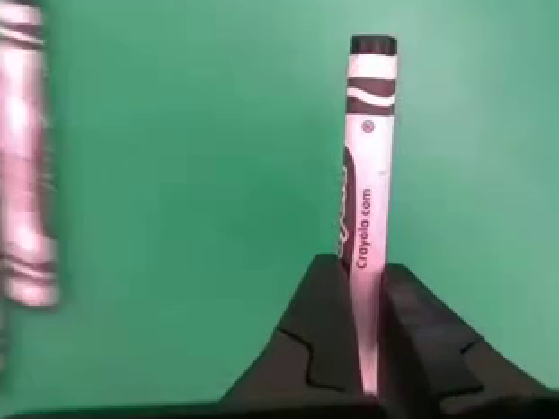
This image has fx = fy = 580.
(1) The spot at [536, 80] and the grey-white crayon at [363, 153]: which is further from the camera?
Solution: The spot at [536, 80]
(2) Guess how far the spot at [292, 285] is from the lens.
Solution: Roughly 0.149 metres
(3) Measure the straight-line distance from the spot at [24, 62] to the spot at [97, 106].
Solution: Roughly 0.020 metres
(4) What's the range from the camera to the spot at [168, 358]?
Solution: Roughly 0.151 metres
